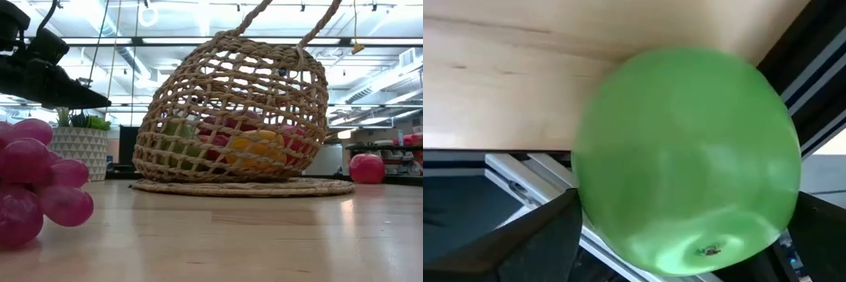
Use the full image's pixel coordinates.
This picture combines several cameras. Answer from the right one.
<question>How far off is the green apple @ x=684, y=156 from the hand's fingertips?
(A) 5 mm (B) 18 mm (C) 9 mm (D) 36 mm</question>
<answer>D</answer>
